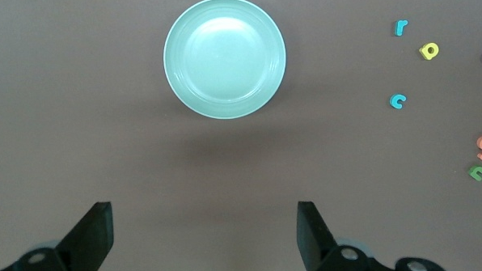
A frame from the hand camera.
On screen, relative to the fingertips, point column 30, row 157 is higher.
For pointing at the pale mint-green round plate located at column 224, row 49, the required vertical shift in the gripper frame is up.
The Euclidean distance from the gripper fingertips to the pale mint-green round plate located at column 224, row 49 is 37.9cm.
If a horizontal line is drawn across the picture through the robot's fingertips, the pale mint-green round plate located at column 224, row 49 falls above it.
